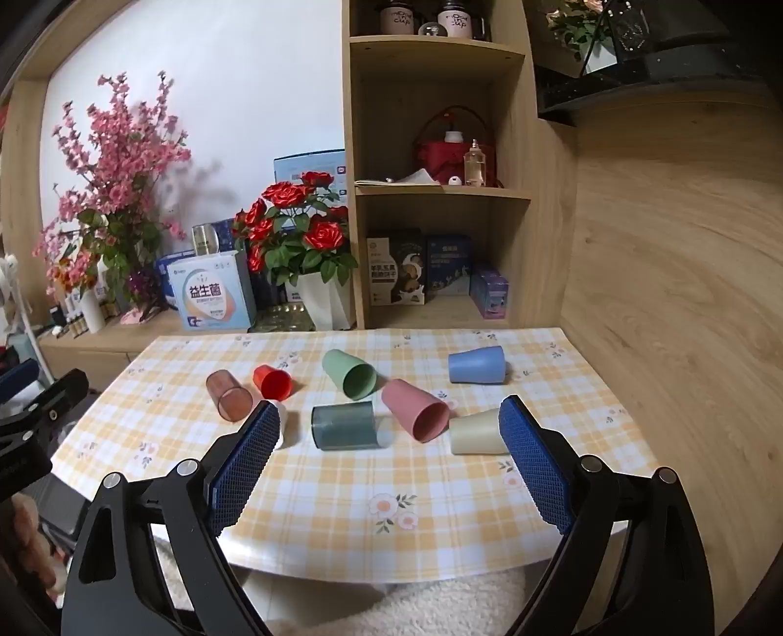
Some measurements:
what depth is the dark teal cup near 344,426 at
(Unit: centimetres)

40.6

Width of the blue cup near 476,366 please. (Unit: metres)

0.067

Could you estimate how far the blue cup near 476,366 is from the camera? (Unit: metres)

0.534

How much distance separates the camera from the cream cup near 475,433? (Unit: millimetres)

386

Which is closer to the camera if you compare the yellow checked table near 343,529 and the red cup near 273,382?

yellow checked table

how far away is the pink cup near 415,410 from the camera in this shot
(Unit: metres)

0.417

